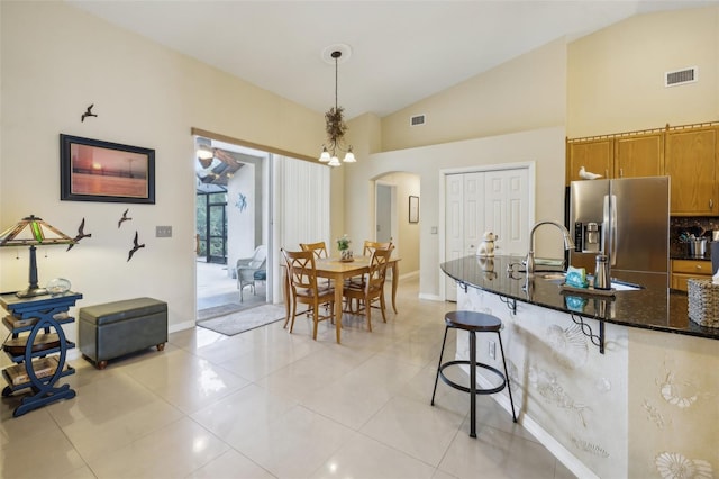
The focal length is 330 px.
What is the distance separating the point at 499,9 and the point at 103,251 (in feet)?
16.0

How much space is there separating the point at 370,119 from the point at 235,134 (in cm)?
260

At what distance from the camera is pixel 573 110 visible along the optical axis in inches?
183

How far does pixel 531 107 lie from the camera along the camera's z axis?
4711 mm

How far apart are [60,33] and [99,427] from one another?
10.6 feet

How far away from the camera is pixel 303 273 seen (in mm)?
3660

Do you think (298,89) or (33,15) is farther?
(298,89)

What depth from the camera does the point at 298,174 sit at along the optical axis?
5418 millimetres

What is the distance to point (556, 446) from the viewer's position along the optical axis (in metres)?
1.80

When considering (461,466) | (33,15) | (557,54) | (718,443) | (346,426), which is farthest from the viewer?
(557,54)

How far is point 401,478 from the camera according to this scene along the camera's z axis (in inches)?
64.8

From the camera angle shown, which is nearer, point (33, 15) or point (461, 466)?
point (461, 466)

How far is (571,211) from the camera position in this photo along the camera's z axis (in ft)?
13.1

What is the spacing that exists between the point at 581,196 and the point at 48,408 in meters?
5.34

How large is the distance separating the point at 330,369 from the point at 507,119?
4.35 m

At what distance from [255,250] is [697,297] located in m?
6.33

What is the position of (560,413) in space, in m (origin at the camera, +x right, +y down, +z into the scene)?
(1.10, 0.96, 1.80)

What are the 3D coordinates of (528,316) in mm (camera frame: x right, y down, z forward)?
(1060, 482, 2051)

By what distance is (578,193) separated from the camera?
3.93 meters

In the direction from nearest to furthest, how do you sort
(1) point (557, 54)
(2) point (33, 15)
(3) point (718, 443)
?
(3) point (718, 443)
(2) point (33, 15)
(1) point (557, 54)

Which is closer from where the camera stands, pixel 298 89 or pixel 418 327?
pixel 418 327

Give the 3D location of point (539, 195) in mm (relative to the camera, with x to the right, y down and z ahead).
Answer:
(2456, -604, 4457)

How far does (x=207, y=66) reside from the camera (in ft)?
13.0
